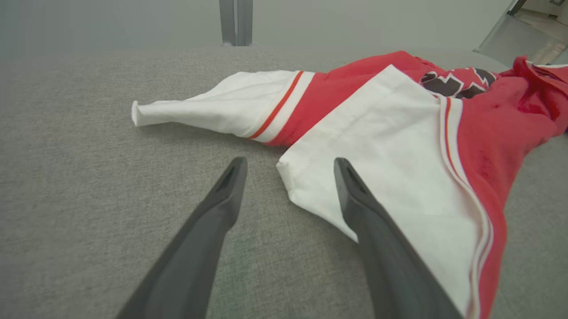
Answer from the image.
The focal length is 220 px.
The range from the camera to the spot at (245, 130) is 14.7 centimetres.
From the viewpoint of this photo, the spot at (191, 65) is 24.4 centimetres away.
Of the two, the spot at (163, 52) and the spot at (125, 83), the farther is the spot at (163, 52).
